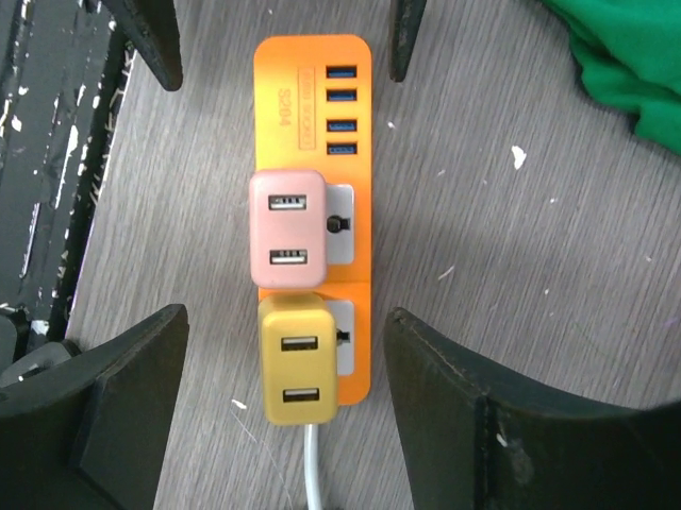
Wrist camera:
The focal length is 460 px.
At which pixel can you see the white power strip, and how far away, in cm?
no white power strip visible

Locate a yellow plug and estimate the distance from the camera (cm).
(299, 362), 15 cm

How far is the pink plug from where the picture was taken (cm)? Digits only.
15

